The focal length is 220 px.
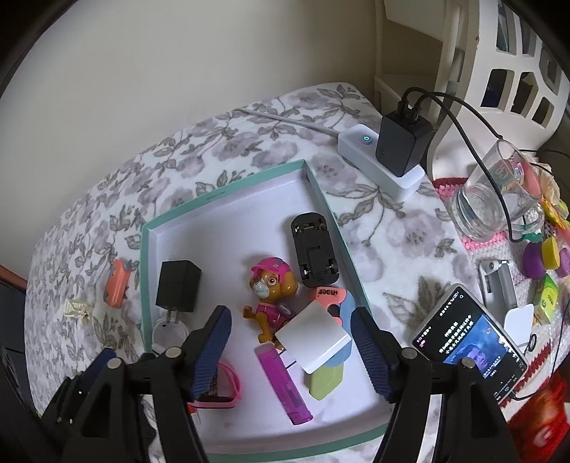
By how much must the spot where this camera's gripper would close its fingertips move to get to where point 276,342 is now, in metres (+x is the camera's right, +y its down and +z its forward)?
(-0.011, 0.042, 0.048)

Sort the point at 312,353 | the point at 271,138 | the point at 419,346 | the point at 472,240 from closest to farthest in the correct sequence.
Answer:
1. the point at 312,353
2. the point at 419,346
3. the point at 472,240
4. the point at 271,138

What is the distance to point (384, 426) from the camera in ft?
0.44

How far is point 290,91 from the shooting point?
372mm

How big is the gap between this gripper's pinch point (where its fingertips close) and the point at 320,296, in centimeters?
6.3

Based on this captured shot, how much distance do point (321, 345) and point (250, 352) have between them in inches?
3.39

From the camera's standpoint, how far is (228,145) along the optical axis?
0.32m

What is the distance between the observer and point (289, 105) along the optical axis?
0.34 meters

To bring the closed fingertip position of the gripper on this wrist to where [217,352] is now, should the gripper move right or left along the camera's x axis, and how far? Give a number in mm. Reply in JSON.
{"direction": "left", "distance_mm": 35}

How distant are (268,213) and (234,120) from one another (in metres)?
0.24

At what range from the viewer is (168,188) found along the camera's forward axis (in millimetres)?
309

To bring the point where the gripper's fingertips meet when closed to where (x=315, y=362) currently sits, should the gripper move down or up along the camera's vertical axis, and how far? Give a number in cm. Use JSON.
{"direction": "down", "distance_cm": 4.4}

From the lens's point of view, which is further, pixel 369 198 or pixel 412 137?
pixel 369 198

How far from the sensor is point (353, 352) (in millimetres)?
183

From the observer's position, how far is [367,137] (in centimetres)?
23.9

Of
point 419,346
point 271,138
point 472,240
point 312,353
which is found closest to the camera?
point 312,353

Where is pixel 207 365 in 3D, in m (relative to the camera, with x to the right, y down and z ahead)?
(-0.034, 0.048, 0.078)

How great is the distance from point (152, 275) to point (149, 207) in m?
0.13

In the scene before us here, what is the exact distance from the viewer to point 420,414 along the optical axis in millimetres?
41

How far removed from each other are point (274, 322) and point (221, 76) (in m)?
0.44

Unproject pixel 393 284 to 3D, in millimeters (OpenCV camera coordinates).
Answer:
(104, 34, 201)

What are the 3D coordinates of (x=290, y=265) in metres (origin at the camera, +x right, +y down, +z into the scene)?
(0.001, 0.015, 0.225)

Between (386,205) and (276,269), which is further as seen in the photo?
(386,205)

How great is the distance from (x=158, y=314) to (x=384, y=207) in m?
0.30

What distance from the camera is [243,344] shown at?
20.2cm

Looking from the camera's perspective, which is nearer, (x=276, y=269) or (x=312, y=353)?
(x=312, y=353)

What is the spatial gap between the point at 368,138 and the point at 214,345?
274 mm
